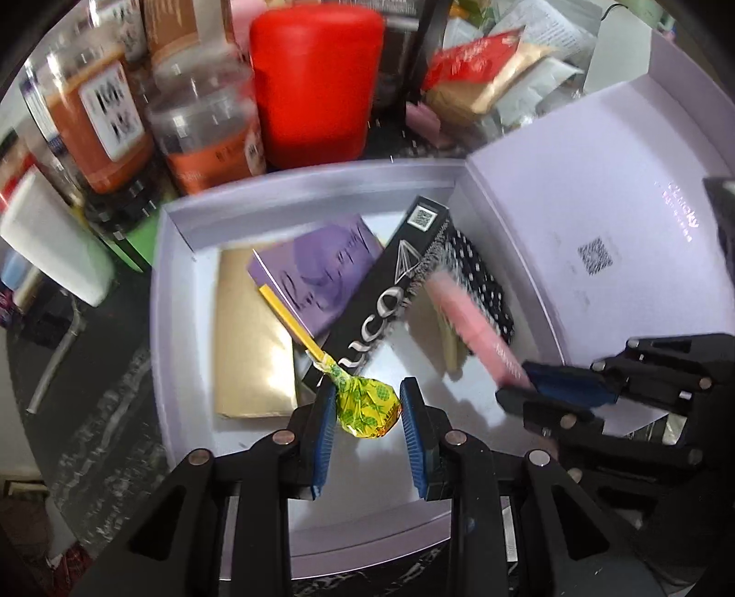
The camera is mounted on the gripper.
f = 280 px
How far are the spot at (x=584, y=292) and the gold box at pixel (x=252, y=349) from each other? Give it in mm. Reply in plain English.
My estimate is 191 mm.

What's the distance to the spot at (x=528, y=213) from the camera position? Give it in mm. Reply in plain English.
Approximately 156 mm.

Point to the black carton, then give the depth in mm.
(x=390, y=299), 141 mm

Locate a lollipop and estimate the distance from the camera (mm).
(x=365, y=407), 103 mm

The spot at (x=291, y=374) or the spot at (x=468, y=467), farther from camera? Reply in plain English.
I'd go with the spot at (x=291, y=374).

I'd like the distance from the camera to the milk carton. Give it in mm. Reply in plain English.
I can't spot any milk carton.

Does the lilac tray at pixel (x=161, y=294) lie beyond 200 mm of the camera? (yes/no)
no

